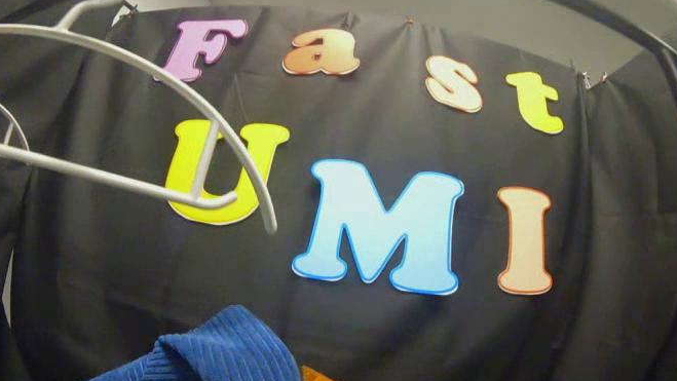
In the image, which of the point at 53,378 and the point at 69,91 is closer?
the point at 53,378

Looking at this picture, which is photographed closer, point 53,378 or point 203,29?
point 53,378

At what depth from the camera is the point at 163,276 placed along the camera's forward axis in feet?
2.148

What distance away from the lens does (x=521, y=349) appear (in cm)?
63.2

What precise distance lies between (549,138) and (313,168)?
694 millimetres

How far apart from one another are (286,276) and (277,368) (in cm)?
58.0

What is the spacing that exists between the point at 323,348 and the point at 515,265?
48.5 centimetres

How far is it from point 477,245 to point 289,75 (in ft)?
2.249

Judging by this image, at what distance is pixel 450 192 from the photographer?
0.731m

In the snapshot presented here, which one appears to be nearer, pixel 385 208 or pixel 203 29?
pixel 385 208

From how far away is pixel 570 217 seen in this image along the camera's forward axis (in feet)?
2.398

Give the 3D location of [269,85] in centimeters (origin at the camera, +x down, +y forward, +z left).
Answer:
(-32.6, 84.3, 17.7)

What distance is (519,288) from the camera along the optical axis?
0.661m

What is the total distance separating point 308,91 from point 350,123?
0.156 metres

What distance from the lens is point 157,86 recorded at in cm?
84.1

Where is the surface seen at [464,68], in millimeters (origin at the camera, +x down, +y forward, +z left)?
(-427, 902, -398)

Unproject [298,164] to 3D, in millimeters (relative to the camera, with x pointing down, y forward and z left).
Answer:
(-68, 755, 91)

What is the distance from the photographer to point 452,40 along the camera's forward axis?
3.136ft

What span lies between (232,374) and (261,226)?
0.617 metres

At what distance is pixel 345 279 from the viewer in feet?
2.179

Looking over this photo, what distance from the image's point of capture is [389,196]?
72.7 centimetres
